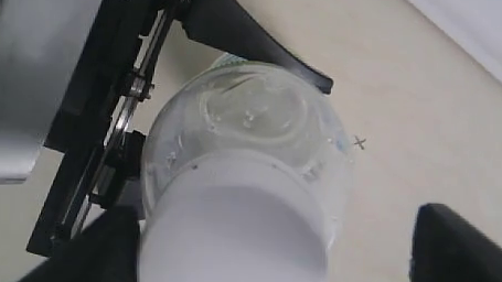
the bottle cap sideways distance from gripper:
left by 0.01 m
